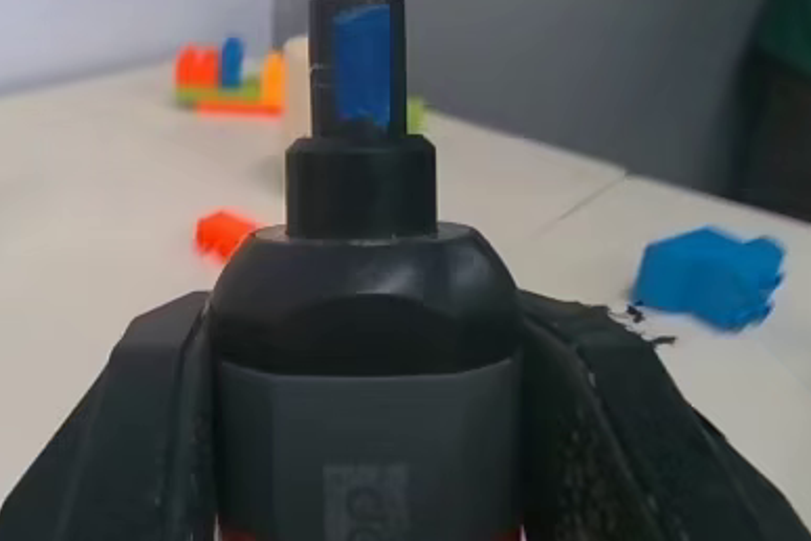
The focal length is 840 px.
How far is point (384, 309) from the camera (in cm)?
7.7
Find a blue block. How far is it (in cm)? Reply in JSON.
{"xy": [711, 275], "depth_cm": 38.6}
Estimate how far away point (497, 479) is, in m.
0.08
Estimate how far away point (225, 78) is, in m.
0.65
